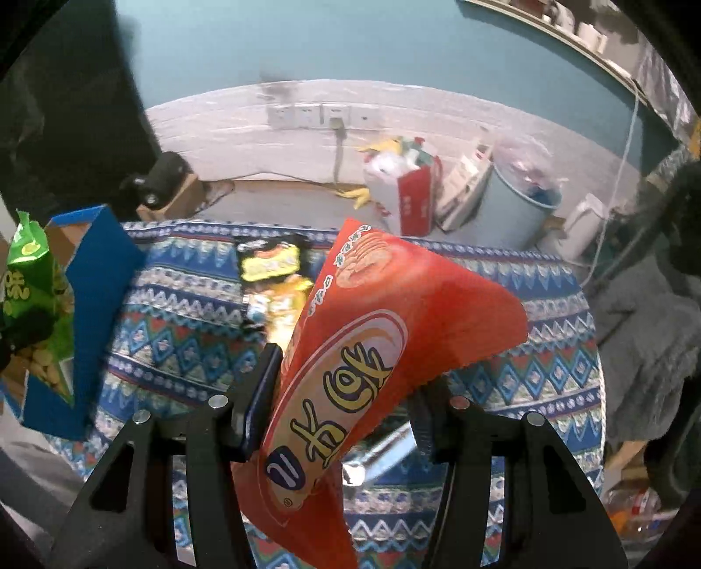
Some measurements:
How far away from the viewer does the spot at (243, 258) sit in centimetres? 29.2 cm
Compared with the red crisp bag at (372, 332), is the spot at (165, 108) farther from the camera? yep
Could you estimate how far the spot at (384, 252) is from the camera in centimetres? 9.2 cm
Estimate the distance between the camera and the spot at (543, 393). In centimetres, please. 22.5 cm
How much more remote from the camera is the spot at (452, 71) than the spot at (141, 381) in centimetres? 27.4 cm
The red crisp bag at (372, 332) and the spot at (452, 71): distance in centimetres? 77.4 cm
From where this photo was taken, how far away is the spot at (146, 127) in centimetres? 68.6 cm
